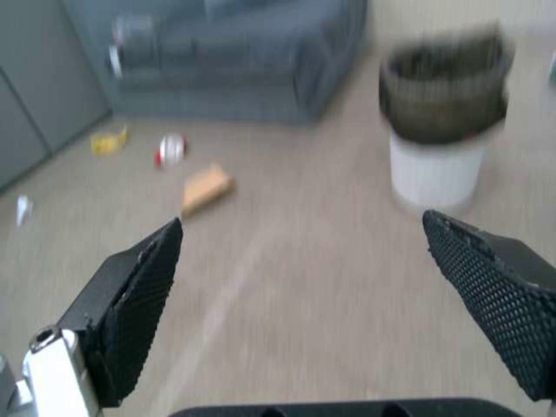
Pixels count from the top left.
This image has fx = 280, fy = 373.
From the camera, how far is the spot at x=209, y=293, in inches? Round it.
27 inches
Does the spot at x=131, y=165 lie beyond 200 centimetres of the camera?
no
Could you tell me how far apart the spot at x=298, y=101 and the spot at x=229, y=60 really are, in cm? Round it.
33 centimetres
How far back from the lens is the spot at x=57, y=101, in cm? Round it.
164 centimetres
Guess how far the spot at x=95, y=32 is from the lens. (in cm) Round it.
164 centimetres
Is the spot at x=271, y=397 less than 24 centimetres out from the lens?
no
